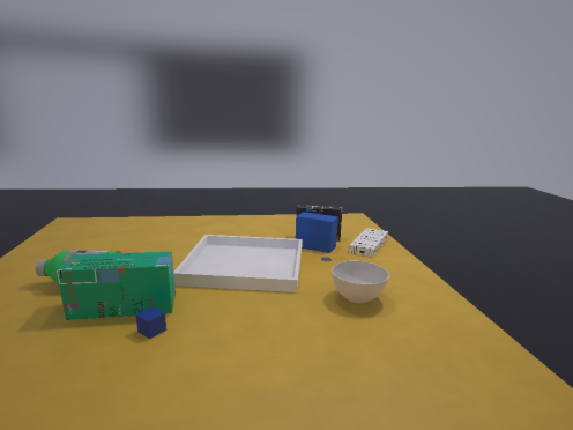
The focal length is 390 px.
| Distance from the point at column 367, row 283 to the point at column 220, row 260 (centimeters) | 32 |
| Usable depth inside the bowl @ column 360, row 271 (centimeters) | 5 |
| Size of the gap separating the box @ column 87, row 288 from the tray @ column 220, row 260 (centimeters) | 4 |
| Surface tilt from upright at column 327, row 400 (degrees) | 90 |
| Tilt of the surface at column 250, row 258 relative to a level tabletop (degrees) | 0 |
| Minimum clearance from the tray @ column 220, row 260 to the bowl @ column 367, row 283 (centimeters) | 6 |
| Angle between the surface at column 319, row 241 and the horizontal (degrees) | 90 |
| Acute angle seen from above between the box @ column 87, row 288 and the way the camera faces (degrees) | 80 |
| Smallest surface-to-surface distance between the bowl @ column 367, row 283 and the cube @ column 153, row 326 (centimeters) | 28 |
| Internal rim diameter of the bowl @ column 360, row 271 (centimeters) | 10 |
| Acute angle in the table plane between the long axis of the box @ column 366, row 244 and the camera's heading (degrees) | 26 |
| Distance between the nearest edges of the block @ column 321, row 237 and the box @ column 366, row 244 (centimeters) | 4 |
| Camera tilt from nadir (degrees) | 74 |
